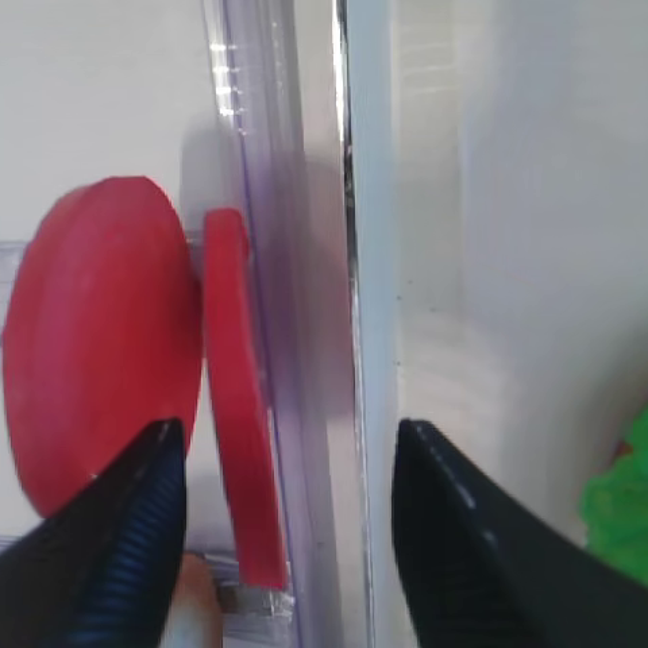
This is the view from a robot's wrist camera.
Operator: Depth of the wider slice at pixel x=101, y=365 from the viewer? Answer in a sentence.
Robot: The distance from the camera to the wider slice at pixel x=101, y=365 comes out to 0.128 m.
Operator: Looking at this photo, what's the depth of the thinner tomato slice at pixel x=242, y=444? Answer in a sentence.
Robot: Along the camera's viewing axis, the thinner tomato slice at pixel x=242, y=444 is 0.117 m out.
